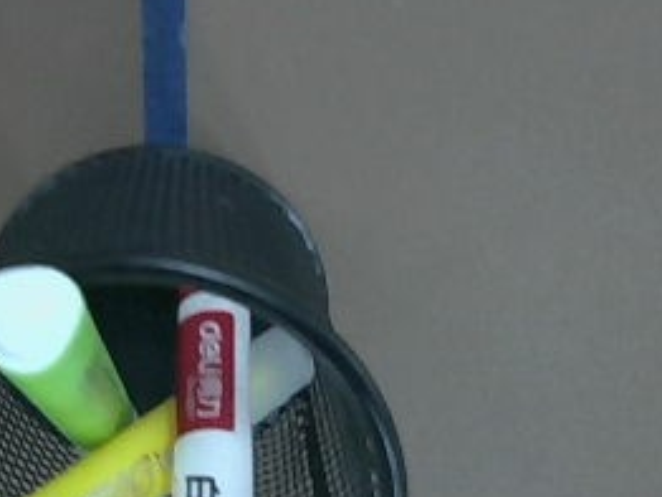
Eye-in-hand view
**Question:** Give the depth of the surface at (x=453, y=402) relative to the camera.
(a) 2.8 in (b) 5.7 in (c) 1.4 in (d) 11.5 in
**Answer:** (d) 11.5 in

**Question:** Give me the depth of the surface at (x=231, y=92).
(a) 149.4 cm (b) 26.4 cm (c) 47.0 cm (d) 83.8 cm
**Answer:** (b) 26.4 cm

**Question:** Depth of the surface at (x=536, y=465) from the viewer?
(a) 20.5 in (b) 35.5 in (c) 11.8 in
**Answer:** (c) 11.8 in

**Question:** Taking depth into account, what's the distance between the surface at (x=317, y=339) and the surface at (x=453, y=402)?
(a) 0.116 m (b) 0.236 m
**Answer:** (a) 0.116 m

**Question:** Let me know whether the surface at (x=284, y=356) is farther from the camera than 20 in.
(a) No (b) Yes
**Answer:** (a) No

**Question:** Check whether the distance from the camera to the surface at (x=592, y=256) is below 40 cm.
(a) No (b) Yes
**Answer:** (b) Yes

